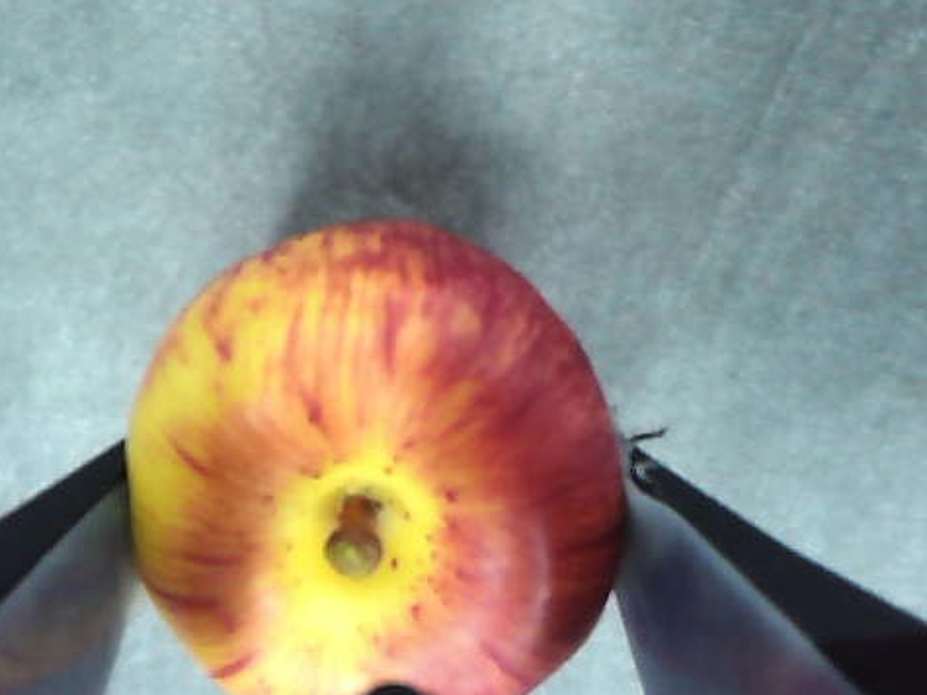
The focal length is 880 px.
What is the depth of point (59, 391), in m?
0.177
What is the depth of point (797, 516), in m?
0.168
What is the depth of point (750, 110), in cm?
16.1
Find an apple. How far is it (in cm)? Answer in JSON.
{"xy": [375, 463], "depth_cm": 10.9}
